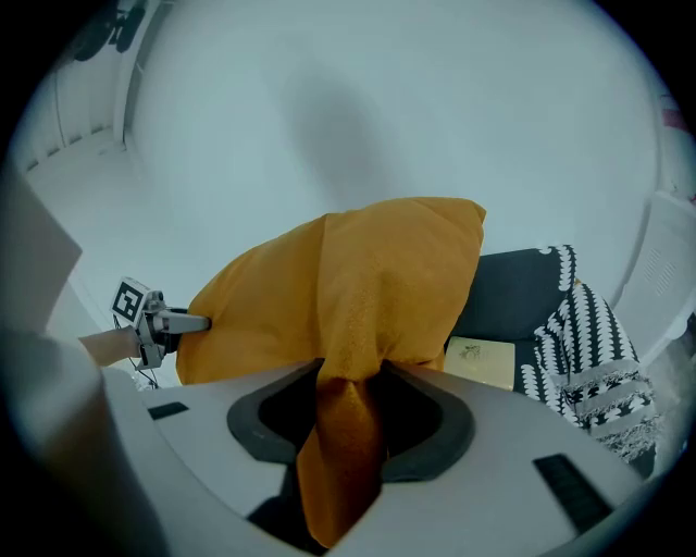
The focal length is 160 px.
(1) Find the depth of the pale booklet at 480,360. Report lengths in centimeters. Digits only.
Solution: 40.6
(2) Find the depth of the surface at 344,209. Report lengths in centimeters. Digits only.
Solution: 51.2
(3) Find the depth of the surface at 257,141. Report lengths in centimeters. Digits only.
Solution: 44.3
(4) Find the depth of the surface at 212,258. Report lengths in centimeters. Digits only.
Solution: 96.7
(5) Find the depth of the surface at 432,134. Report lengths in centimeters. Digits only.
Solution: 30.1
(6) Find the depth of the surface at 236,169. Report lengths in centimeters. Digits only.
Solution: 53.1
